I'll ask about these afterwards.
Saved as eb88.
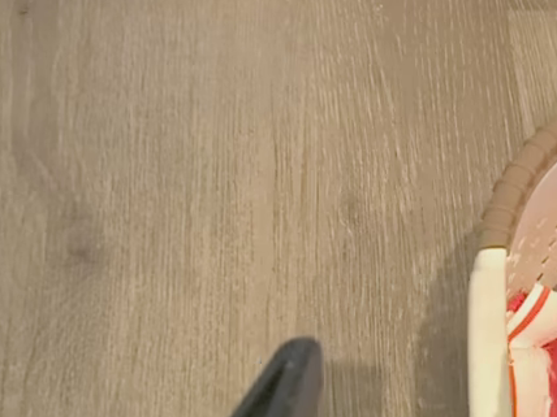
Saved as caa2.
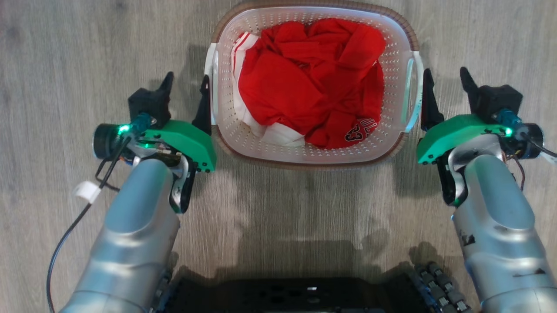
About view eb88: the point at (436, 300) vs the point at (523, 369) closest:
point at (523, 369)
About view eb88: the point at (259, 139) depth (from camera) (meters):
0.373
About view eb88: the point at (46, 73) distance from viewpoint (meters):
0.411
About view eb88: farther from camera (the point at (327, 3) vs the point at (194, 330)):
point at (327, 3)
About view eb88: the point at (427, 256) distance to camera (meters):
0.330
